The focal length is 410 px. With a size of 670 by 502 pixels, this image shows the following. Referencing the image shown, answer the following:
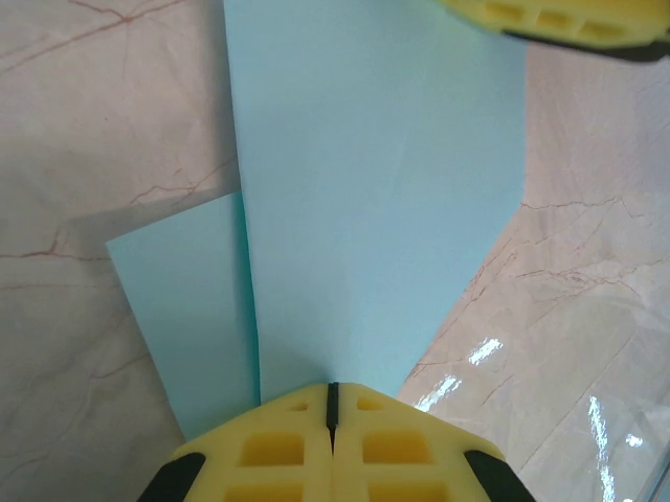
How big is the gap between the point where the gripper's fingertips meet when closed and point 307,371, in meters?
0.011

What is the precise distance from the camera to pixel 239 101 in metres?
0.077

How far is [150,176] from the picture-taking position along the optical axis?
7.1 cm

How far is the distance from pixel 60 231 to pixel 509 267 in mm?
123

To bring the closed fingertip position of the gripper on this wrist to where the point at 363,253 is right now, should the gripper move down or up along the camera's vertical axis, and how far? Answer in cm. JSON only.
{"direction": "up", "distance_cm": 3.5}

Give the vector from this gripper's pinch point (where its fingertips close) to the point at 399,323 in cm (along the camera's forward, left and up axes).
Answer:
(1.3, -1.7, 1.7)

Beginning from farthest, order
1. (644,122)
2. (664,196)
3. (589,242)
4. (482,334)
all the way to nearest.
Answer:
(664,196)
(644,122)
(589,242)
(482,334)

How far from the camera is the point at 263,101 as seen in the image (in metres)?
0.080

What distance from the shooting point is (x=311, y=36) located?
0.277 feet

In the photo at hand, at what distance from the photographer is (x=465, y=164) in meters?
0.116

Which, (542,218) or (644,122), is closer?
(542,218)

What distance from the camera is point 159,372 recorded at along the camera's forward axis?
0.073 metres

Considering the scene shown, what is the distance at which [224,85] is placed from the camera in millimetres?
77

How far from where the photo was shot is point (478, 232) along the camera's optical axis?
123 millimetres

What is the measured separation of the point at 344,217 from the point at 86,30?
0.058 m

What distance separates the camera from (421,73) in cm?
10.4

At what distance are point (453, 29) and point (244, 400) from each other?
0.106m

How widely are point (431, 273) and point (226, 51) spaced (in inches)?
2.88

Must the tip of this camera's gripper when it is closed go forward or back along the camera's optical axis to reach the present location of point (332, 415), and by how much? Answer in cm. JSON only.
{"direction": "back", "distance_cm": 2.0}

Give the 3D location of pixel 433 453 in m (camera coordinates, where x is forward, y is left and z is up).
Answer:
(0.063, -0.016, -0.031)

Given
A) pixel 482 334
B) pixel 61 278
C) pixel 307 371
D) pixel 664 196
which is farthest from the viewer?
pixel 664 196

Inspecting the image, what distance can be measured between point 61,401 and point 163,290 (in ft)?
0.076

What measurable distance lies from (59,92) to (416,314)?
90mm

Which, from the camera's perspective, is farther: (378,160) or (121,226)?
(378,160)

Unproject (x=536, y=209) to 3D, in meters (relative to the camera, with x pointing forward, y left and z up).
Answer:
(0.141, -0.071, 0.015)

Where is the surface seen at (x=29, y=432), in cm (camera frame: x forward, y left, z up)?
(6.4, 4.7, -2.8)

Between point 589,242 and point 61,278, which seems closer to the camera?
point 61,278
